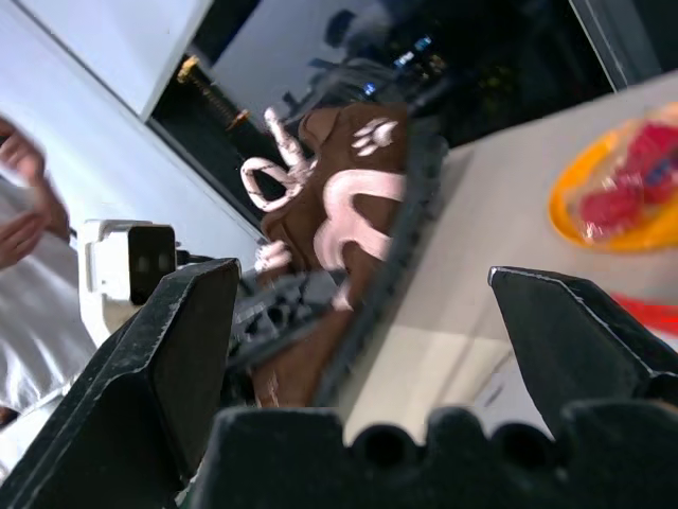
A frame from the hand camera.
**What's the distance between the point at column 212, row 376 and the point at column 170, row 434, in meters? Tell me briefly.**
Looks like 0.017 metres.

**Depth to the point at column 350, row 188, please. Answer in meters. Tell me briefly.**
About 0.503 metres.

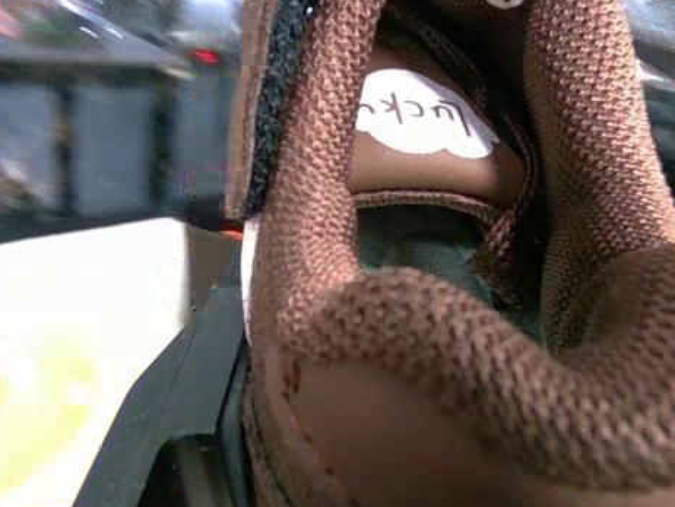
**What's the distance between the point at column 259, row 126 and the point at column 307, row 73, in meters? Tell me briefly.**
Looks like 0.008 metres.

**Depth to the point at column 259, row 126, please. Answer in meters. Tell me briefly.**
About 0.065 metres.

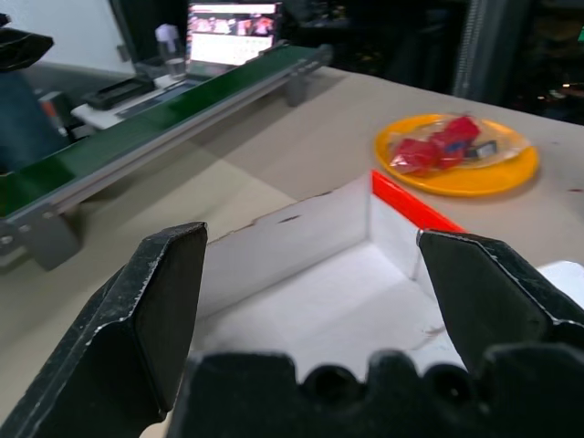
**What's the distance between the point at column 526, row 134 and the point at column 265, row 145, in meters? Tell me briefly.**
Looks like 0.360 metres.

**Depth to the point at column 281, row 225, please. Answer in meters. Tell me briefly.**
About 0.316 metres.

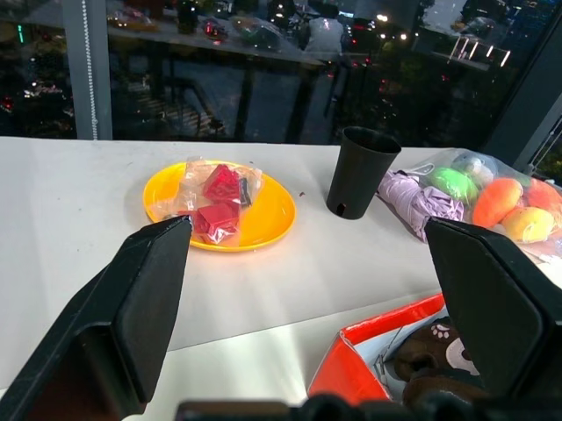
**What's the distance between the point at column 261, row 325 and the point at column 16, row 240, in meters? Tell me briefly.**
Looks like 0.242 metres.

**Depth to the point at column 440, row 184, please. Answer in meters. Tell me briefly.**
About 0.545 metres.

